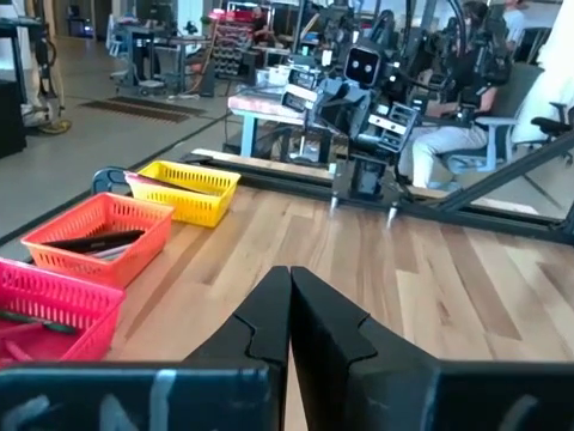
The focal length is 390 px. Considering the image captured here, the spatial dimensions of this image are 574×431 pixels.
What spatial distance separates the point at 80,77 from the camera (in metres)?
5.214

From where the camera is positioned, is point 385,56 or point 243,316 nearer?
point 243,316

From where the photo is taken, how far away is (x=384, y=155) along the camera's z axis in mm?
701

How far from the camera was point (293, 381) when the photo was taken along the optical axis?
0.350 m

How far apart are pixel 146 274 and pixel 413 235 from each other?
0.437 metres

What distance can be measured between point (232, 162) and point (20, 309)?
1.780 feet

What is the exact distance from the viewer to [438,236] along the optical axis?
676mm

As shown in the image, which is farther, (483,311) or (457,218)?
(457,218)

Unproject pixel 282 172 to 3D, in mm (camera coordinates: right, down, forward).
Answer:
(-10, -89, 815)

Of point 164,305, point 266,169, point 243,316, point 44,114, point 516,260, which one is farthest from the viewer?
point 44,114

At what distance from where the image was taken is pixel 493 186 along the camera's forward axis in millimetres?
692

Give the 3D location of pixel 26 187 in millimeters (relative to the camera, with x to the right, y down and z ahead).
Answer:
(-1823, -197, 2575)

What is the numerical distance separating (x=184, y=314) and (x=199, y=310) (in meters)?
0.016

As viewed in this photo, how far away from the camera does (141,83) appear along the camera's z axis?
209.06 inches

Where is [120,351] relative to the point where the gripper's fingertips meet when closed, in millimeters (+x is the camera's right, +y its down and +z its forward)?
(-159, 107, 241)

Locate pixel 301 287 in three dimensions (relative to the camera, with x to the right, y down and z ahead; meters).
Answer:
(0.003, 0.017, 0.090)

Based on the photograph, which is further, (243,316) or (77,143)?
(77,143)

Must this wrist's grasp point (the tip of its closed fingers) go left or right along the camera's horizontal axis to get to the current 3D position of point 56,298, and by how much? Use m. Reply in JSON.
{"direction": "left", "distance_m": 0.222}

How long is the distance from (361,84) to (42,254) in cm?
46.0

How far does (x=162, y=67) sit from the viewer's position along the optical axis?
17.476 ft

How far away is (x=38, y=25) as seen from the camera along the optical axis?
3.677 meters

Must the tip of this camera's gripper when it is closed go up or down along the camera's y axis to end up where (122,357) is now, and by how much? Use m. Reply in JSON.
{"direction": "down", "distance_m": 0.110}

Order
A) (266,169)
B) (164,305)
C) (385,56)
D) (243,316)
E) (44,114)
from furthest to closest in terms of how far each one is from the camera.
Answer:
1. (44,114)
2. (266,169)
3. (385,56)
4. (164,305)
5. (243,316)

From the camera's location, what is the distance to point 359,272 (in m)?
0.536

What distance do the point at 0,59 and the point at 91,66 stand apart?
200.7cm

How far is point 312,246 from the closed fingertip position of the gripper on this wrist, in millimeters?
478

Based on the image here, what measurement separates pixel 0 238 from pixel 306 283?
8.039ft
